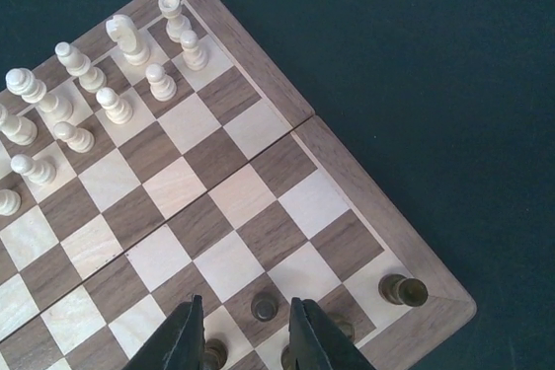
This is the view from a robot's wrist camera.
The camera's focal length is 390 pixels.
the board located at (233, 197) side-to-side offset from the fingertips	0.006 m to the left
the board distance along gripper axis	0.134 m
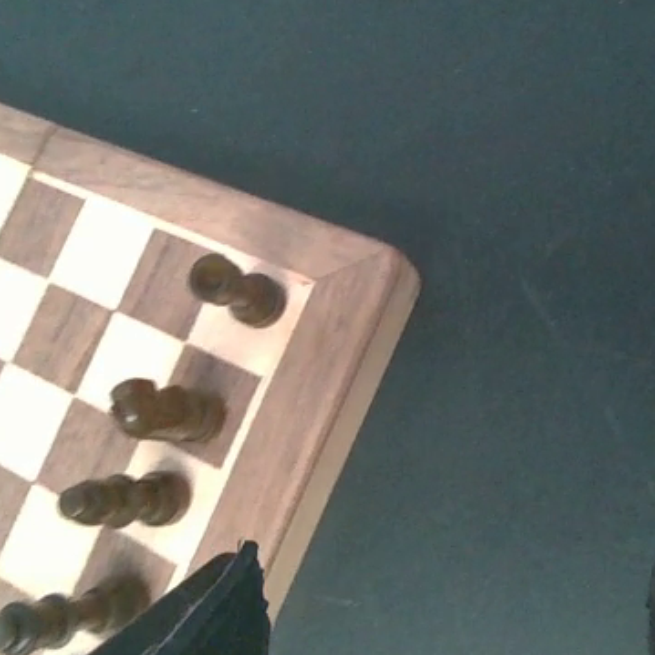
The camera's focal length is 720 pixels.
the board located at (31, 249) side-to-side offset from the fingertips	0.146 m to the left
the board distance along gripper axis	0.162 m
